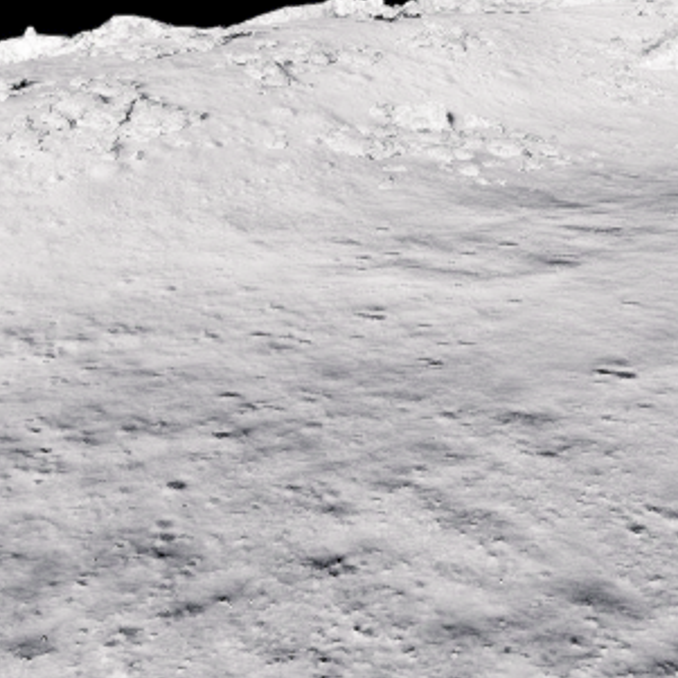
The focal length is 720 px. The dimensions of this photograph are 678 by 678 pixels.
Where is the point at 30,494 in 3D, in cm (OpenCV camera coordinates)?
(-495, 248, 1340)

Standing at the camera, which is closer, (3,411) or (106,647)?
(106,647)

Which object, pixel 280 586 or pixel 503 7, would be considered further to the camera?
pixel 503 7

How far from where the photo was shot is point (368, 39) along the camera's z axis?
4341 centimetres

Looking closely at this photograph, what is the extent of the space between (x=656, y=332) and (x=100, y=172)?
22.4 meters

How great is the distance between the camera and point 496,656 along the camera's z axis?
27.9 ft

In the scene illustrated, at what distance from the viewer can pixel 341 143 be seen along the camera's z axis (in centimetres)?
3045

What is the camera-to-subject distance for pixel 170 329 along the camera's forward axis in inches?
765

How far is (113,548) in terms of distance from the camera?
11.5 meters

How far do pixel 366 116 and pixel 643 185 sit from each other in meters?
13.7

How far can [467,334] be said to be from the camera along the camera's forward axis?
16.5 m

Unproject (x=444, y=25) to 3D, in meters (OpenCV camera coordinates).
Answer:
(6.98, -20.66, 45.15)

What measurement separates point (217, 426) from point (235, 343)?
391cm

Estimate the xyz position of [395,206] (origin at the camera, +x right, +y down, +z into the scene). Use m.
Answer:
(2.17, -4.97, 26.24)

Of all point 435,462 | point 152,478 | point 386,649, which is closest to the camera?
point 386,649

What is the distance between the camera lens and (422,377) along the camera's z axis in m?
14.9

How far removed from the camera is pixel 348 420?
13.8 meters

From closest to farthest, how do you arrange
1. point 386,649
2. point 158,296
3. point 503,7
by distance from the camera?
point 386,649 < point 158,296 < point 503,7

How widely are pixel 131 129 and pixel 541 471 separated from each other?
84.4ft

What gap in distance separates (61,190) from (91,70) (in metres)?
15.2

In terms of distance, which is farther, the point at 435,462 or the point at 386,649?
the point at 435,462

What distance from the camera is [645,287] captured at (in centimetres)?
1745

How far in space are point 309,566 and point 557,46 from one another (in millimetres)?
42532
